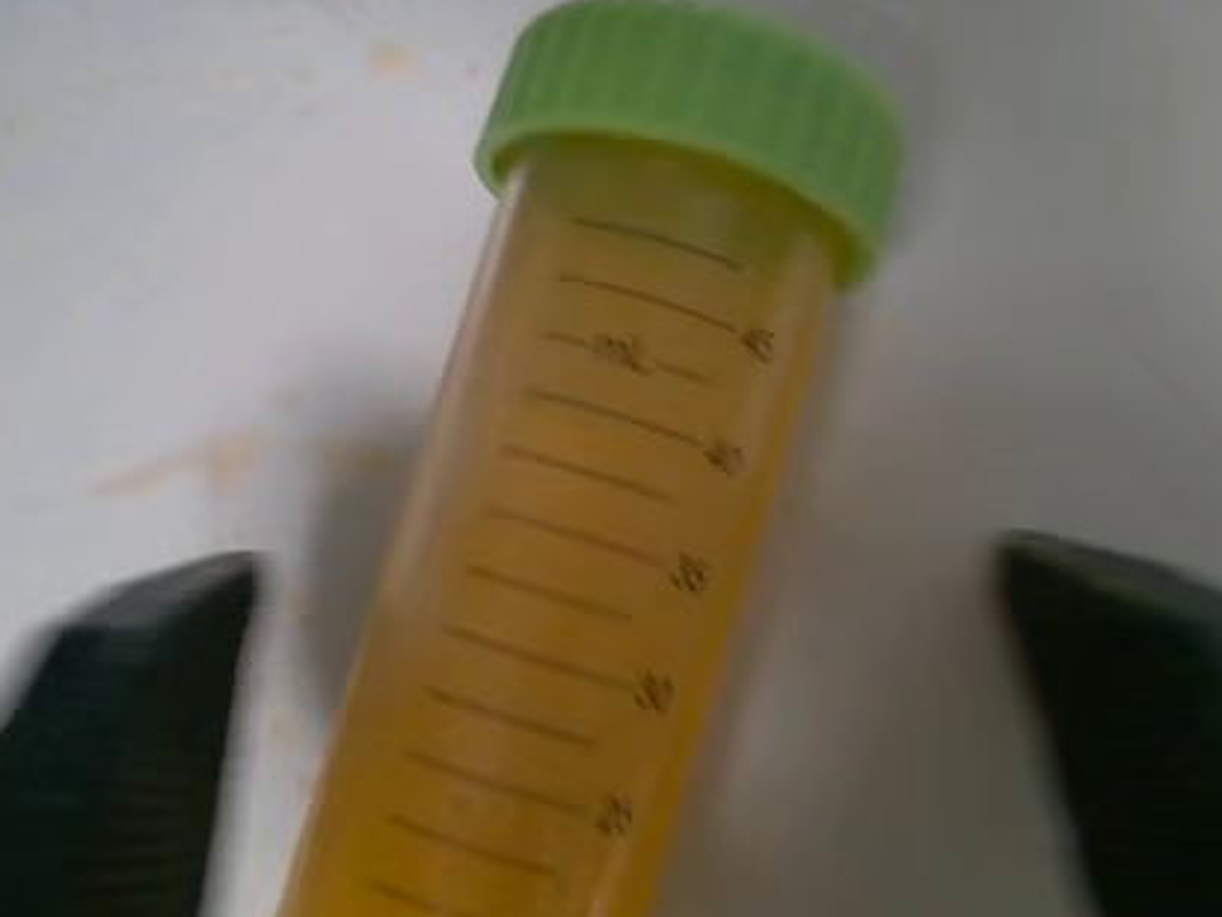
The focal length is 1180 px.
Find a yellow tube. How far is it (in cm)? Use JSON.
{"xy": [567, 743], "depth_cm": 9.2}
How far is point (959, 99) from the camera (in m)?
0.12
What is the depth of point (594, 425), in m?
0.10
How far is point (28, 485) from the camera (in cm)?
13.1
